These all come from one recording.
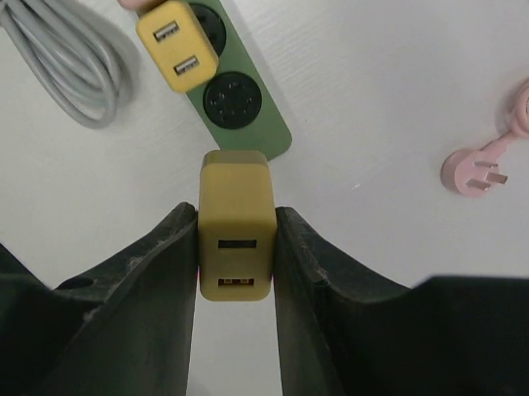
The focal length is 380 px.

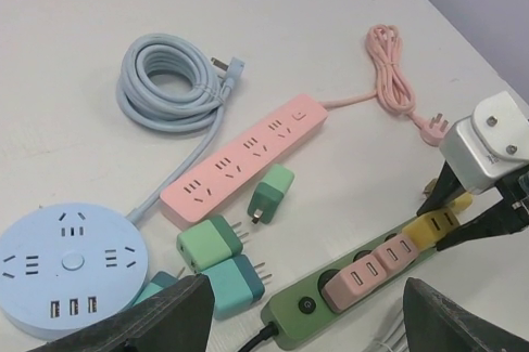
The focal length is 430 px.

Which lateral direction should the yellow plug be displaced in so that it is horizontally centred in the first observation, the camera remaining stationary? right
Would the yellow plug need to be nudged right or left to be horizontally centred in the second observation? left
